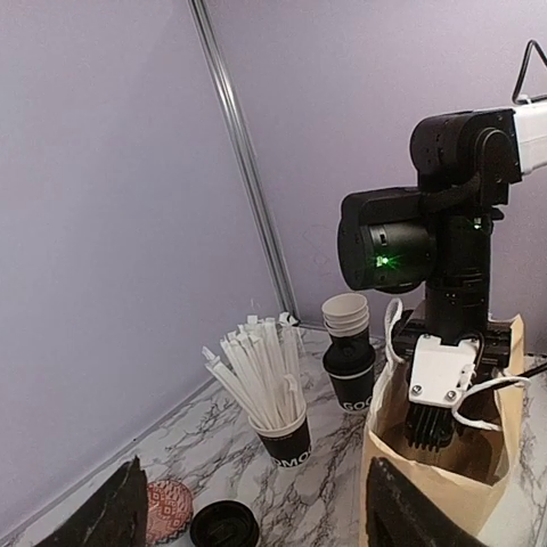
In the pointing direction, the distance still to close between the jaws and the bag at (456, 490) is 0.064 metres.
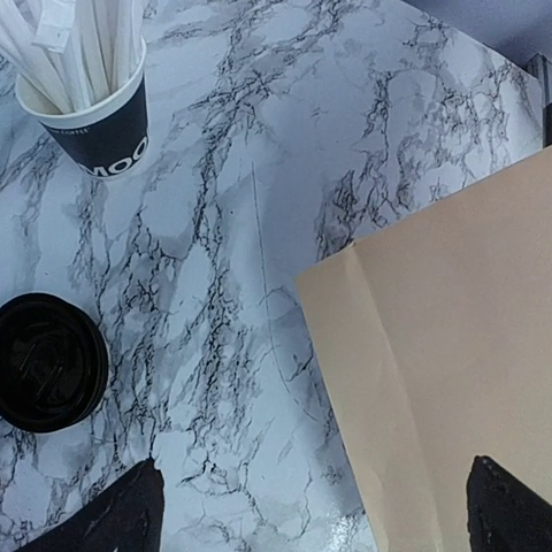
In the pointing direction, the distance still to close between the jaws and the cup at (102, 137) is 0.172 metres.
